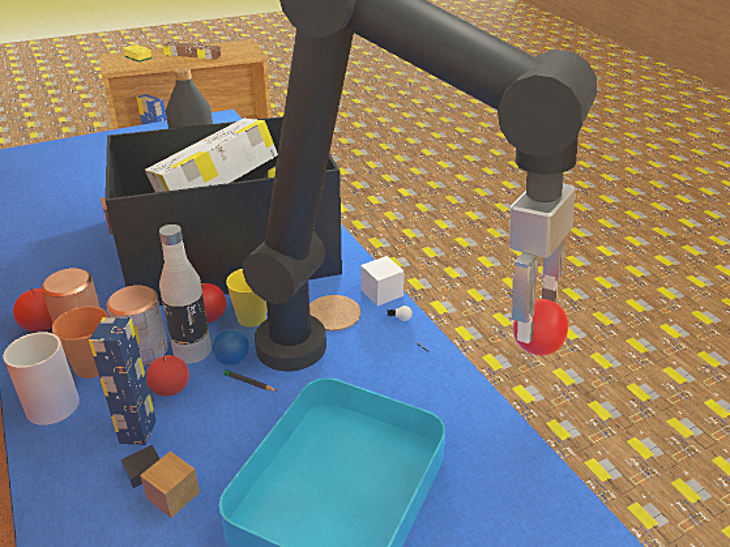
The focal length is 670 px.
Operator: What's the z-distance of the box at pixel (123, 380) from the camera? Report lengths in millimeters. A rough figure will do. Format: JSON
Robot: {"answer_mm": 879}
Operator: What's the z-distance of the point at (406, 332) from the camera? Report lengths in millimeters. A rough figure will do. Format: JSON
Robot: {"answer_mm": 1145}
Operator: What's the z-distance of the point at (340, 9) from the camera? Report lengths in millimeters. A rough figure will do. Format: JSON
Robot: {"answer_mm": 707}
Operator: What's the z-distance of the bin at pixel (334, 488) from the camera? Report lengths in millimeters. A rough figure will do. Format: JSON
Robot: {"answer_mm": 887}
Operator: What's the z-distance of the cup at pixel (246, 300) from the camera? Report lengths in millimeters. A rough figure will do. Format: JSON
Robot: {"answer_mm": 1113}
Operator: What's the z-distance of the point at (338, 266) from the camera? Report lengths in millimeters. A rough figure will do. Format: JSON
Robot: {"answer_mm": 1270}
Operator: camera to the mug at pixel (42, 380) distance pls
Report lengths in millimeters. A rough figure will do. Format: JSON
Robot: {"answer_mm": 937}
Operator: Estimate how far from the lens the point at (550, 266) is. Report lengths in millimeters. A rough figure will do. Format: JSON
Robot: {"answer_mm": 864}
